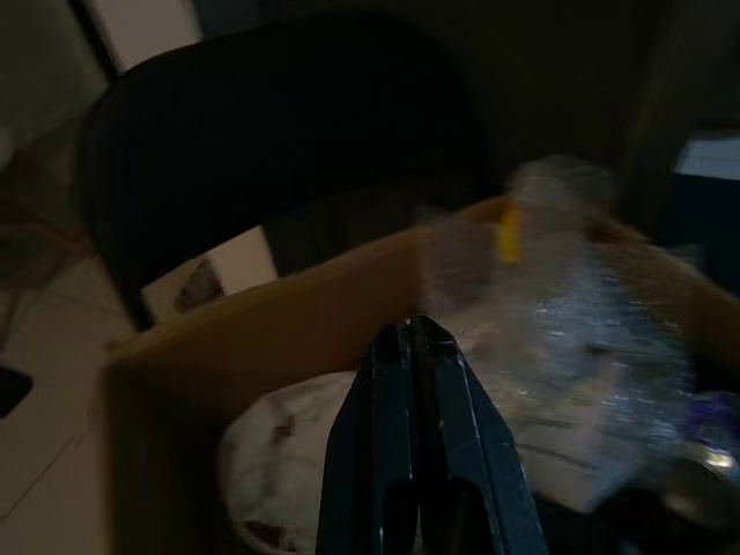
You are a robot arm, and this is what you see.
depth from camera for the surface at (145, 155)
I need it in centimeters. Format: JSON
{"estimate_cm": 41}
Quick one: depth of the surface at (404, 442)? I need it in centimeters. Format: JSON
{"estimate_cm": 7}
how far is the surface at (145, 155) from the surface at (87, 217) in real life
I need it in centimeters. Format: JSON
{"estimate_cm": 8}
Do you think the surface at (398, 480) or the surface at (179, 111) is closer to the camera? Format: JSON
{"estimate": "surface at (398, 480)"}
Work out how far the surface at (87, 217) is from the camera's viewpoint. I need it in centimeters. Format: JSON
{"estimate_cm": 42}
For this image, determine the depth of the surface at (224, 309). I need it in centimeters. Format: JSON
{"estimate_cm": 37}
